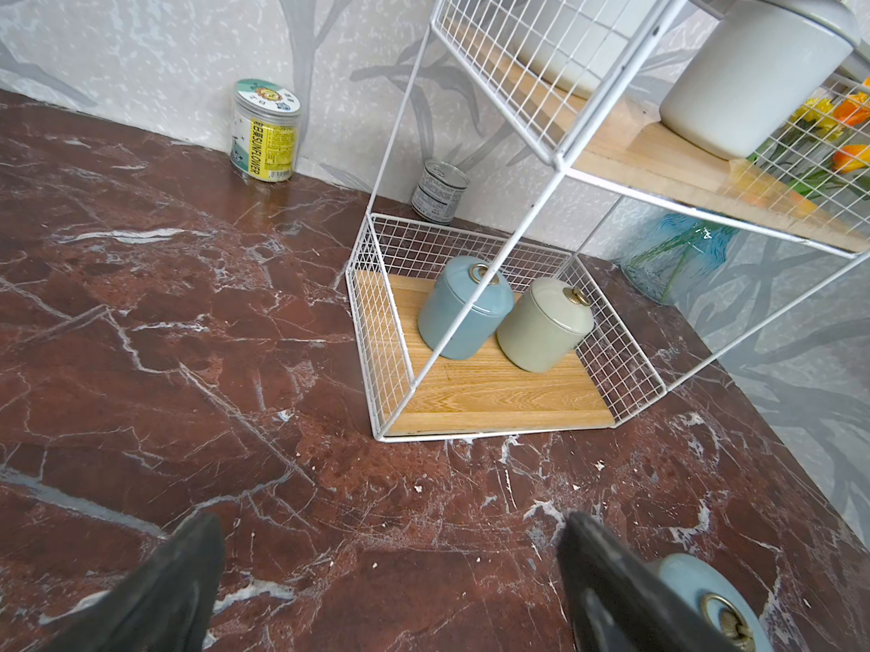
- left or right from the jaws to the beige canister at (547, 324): right
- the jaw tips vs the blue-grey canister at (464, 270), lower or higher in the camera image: lower
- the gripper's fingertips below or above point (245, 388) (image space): below
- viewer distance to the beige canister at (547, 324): 0.37 m
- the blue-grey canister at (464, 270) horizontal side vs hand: right
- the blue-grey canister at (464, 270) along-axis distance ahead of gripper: 0.27 m
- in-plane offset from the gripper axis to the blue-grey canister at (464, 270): 0.07 m right and 0.03 m down
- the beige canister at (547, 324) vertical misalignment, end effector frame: 0.08 m down
